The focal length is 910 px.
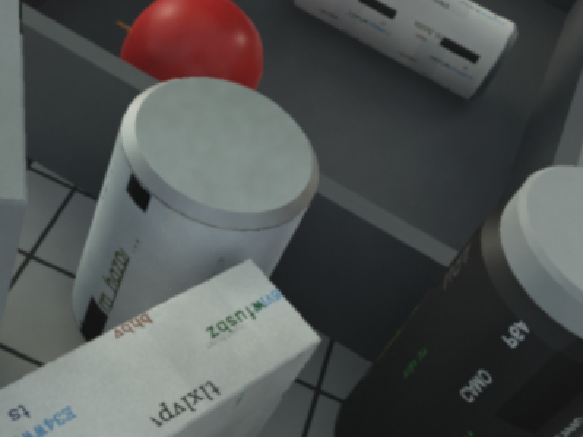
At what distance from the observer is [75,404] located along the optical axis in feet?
0.840

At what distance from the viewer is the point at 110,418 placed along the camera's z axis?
257 mm

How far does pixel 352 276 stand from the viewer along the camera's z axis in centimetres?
39.7

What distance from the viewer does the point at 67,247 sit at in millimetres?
407

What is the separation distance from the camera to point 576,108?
18.92 inches

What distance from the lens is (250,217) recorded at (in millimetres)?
306

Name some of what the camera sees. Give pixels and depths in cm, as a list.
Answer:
- jar [520, 350]: 28.7 cm

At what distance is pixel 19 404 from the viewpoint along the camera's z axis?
0.820 feet

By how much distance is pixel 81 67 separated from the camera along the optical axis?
38.3cm
